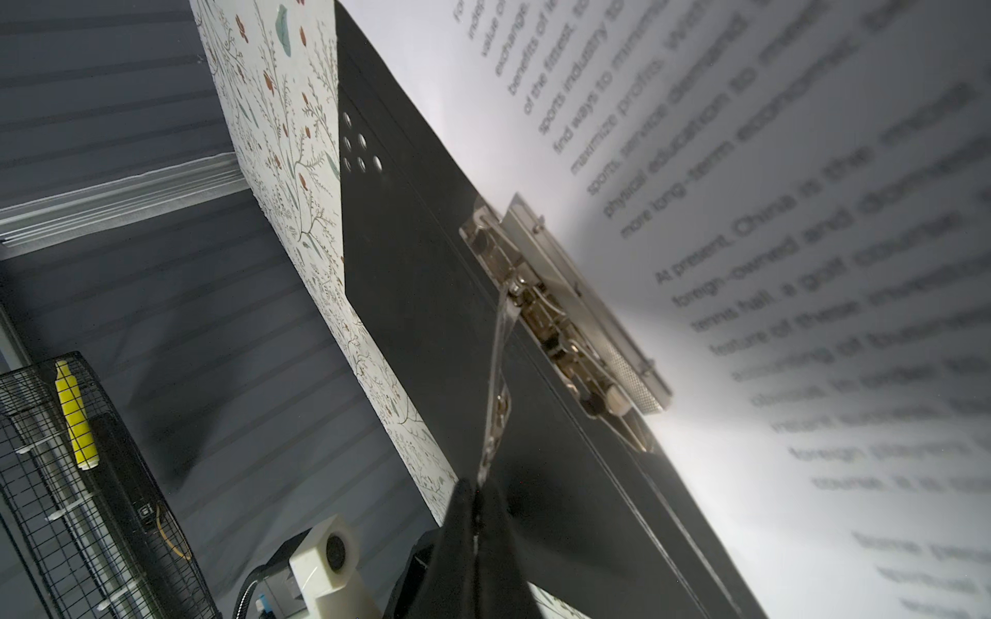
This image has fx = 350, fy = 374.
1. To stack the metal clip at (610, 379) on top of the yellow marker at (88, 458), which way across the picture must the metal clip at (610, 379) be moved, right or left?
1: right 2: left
2: left
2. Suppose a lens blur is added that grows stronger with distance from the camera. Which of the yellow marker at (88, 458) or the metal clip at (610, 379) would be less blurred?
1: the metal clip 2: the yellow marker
1: the metal clip
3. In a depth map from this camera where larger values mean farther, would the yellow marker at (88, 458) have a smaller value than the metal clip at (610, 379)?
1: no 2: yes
1: no
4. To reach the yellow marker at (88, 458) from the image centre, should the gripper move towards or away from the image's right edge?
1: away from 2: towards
1: away from
